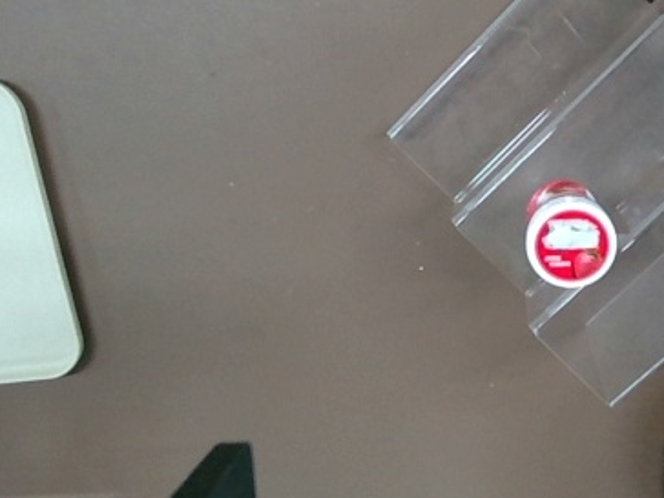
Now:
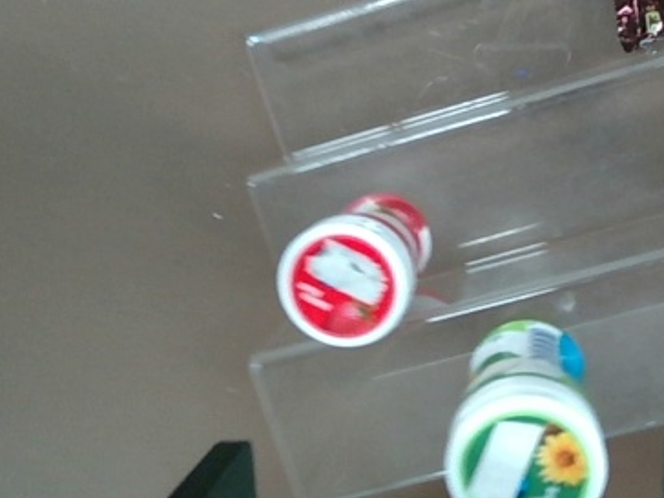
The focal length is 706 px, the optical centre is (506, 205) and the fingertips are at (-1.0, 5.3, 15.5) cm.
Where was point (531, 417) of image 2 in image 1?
out of view
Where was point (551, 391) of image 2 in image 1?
out of view
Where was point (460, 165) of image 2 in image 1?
[586, 137]
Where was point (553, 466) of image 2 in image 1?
out of view
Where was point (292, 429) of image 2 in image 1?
[577, 360]
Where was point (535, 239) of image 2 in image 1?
[662, 159]
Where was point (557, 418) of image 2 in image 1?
out of view
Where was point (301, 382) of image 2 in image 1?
[569, 325]
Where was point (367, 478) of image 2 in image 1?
[640, 366]
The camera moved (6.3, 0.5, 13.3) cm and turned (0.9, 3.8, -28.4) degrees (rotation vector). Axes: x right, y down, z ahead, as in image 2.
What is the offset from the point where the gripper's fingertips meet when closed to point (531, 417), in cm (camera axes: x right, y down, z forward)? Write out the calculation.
In image 1: out of view, so can't triangulate
Depth ≈ 23.4 cm
Right of the camera = (x - centre x) × depth / focal length = (531 - 506) × 23.4 / 706 = 0.8 cm
Down from the camera = (y - centre y) × depth / focal length = (417 - 205) × 23.4 / 706 = 7.0 cm
Offset = (right, down, depth) - fingertips = (0.8, 7.0, 23.4) - (-1.0, 5.3, 15.5) = (1.8, 1.7, 7.9) cm
Is that point where the fingertips would close? no
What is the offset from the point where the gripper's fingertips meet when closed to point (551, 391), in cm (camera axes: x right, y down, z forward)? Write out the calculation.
In image 1: out of view, so can't triangulate
Depth ≈ 24.1 cm
Right of the camera = (x - centre x) × depth / focal length = (551 - 506) × 24.1 / 706 = 1.5 cm
Down from the camera = (y - centre y) × depth / focal length = (391 - 205) × 24.1 / 706 = 6.3 cm
Offset = (right, down, depth) - fingertips = (1.5, 6.3, 24.1) - (-1.0, 5.3, 15.5) = (2.5, 1.0, 8.6) cm
Is that point where the fingertips would close? no
